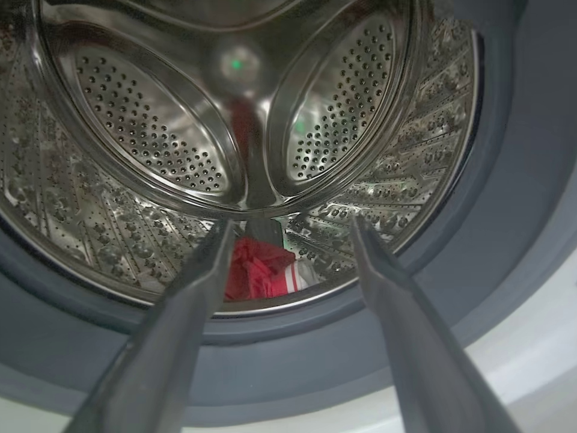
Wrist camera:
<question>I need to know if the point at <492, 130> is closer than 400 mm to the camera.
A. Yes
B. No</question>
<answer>A</answer>
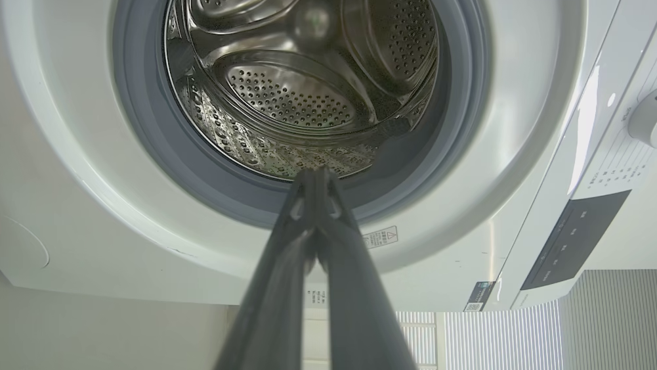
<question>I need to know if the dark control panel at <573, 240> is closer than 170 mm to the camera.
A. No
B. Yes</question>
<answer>A</answer>
